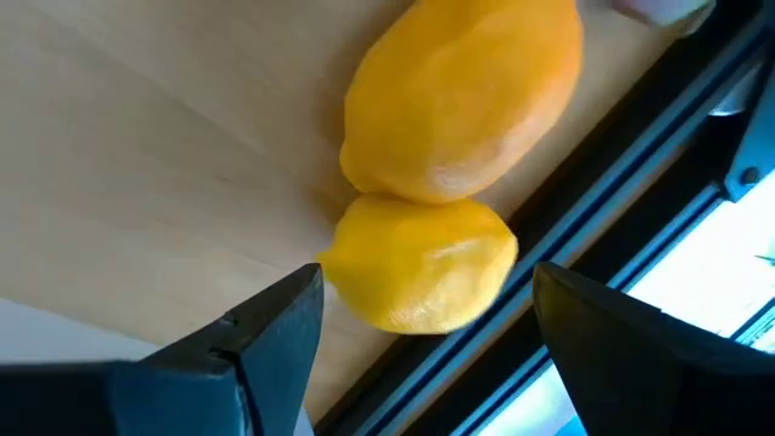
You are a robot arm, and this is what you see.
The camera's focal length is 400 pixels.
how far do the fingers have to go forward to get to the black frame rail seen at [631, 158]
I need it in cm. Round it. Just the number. 6
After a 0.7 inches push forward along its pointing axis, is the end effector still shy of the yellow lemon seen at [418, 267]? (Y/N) N
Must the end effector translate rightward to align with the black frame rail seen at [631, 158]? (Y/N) Y
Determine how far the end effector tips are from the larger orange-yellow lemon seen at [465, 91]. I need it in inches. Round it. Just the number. 2
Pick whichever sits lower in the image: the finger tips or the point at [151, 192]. the finger tips
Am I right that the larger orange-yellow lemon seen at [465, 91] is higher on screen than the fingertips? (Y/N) Y
